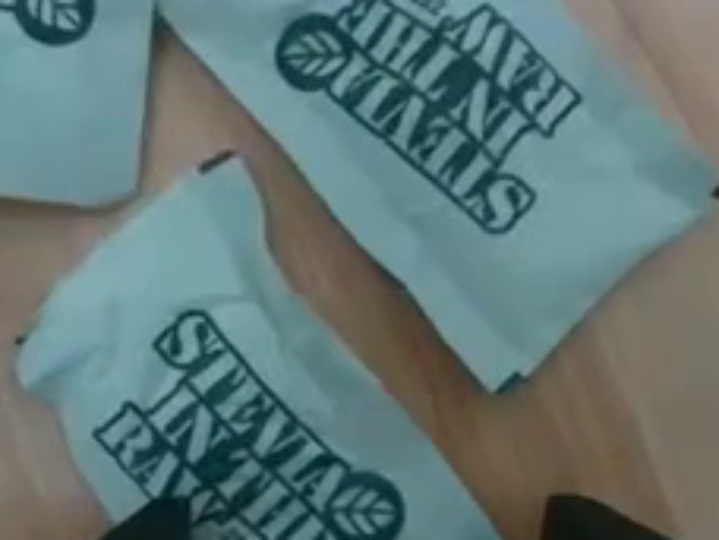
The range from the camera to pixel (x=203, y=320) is 10.8 cm.
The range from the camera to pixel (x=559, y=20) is 11.4 cm.
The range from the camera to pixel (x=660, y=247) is 11.3 cm.
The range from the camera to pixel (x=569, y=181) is 11.1 cm.
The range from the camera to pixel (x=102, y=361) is 10.8 cm.
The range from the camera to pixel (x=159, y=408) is 10.7 cm.
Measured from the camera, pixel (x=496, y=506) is 10.9 cm away.
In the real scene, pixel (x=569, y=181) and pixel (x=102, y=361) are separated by 5.3 cm, point to point.
